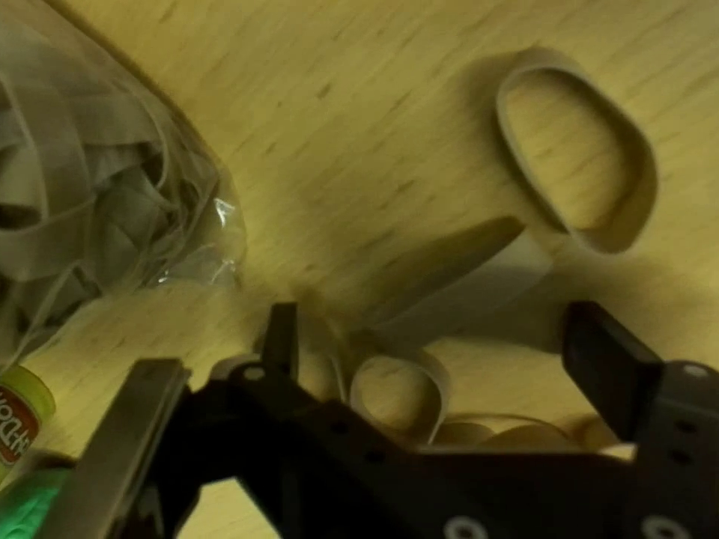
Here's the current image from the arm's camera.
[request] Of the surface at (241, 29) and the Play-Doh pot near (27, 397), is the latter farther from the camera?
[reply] yes
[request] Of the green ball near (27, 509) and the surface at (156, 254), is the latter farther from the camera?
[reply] no
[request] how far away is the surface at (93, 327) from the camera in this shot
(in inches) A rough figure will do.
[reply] 9 inches
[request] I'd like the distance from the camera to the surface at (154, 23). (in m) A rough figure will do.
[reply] 0.15 meters
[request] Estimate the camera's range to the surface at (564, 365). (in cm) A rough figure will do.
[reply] 16 centimeters
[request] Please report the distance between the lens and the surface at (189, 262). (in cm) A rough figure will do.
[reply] 17 centimeters
